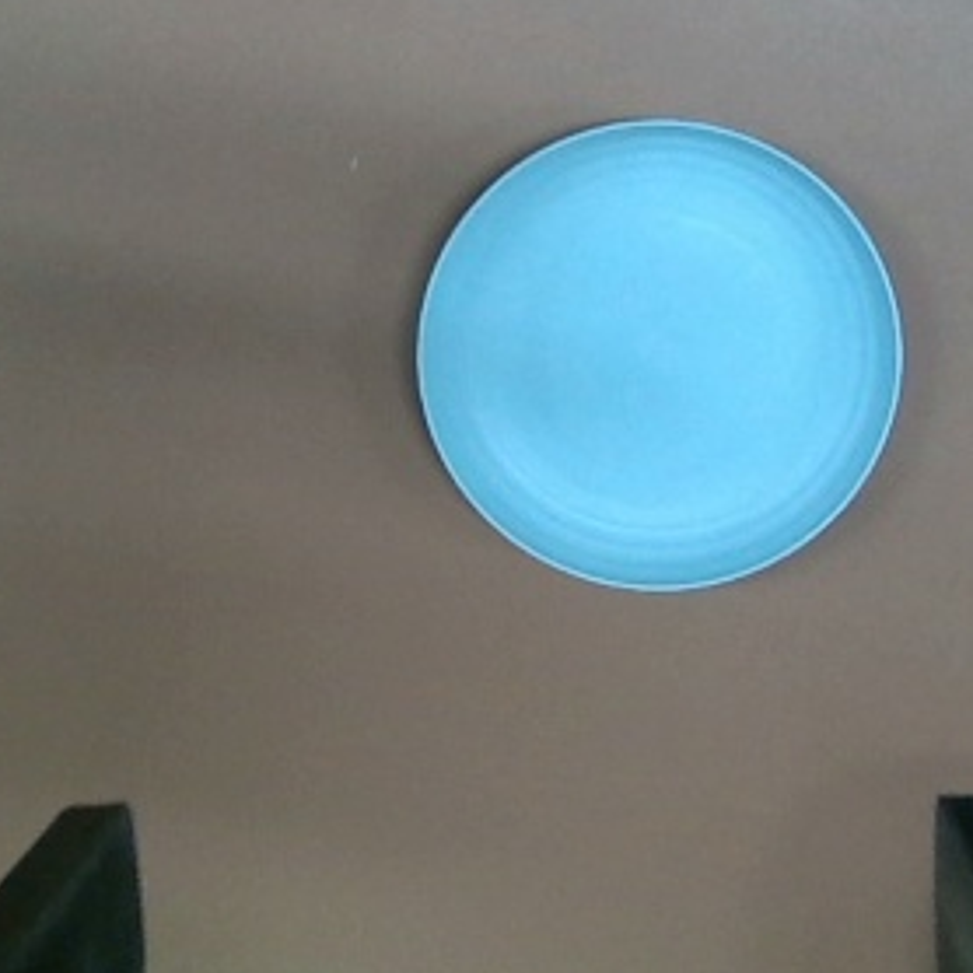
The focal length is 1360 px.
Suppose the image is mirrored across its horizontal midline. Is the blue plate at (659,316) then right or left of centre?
right
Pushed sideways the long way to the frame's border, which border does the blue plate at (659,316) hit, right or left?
left
